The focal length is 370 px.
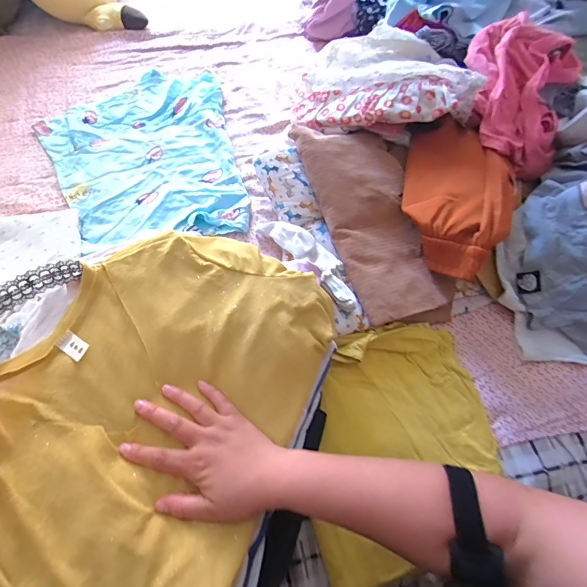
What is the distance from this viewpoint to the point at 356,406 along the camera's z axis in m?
0.494

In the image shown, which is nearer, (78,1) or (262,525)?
(262,525)

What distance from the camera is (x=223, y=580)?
304 millimetres

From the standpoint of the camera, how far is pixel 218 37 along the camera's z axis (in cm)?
88.2

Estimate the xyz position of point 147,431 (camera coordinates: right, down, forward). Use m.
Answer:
(-0.146, 0.138, 0.363)

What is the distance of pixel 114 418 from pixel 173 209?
1.222 feet

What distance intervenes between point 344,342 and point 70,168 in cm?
57.6

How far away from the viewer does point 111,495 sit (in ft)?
1.034

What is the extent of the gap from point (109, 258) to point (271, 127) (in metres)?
0.478

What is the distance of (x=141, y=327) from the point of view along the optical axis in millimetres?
396

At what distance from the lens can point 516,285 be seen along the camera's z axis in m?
0.559

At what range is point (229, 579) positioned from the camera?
0.307 meters

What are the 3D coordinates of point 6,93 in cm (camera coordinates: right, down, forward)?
(-59.7, -41.4, 75.3)

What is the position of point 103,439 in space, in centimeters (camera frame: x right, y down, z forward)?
(-17.9, 13.7, 34.1)

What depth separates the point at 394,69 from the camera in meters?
0.565

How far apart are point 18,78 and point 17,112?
0.112m

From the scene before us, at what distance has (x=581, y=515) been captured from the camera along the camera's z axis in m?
0.264

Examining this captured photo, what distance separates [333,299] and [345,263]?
5.9 cm

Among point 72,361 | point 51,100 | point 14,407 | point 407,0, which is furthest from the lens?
point 51,100

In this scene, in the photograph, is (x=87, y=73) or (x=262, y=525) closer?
(x=262, y=525)

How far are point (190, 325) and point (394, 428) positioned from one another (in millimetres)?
291

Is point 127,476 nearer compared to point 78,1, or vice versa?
point 127,476

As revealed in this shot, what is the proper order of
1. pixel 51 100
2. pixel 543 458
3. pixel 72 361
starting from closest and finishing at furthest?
pixel 72 361 < pixel 543 458 < pixel 51 100
